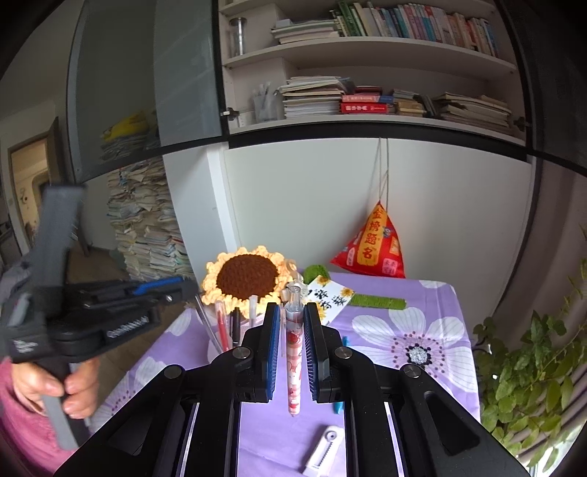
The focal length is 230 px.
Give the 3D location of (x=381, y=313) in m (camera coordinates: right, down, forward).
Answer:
(0.176, 0.121, 0.405)

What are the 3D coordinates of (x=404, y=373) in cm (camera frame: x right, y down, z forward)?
(4.0, 4.4, 6.5)

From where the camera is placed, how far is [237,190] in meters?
0.758

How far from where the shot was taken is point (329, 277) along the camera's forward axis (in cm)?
51.0

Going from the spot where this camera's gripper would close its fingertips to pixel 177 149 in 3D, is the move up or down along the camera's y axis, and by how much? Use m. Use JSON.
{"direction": "up", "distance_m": 0.307}

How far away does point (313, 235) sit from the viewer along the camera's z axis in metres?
0.744

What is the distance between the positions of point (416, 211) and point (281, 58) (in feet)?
2.191

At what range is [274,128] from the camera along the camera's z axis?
630mm

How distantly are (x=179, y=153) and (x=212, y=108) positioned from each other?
194mm

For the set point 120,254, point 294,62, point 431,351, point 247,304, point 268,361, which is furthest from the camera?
point 120,254

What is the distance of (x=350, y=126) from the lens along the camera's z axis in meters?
0.558

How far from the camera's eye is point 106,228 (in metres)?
1.904

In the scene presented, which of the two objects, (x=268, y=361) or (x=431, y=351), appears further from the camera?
(x=431, y=351)

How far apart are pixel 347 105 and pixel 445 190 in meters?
0.372

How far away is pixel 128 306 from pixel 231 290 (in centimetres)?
31.1

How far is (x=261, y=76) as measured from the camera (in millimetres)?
606

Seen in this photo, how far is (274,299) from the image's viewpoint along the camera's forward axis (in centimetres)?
43.9

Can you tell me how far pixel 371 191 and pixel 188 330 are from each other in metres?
0.591

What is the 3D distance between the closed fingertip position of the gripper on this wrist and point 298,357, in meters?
0.031

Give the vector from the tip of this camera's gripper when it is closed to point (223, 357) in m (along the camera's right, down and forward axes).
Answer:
(-0.026, 0.003, -0.054)

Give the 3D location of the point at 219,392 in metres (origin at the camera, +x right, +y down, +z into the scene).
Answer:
(-0.022, 0.044, 0.058)

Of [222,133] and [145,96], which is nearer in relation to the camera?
[222,133]

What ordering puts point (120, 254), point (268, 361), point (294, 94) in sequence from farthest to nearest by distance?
1. point (120, 254)
2. point (294, 94)
3. point (268, 361)

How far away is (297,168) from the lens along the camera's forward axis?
651 millimetres

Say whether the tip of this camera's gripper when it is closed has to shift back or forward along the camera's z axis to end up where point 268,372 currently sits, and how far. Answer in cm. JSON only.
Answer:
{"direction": "back", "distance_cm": 5.5}

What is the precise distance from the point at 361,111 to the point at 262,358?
65.6cm

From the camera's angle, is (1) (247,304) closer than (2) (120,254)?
Yes
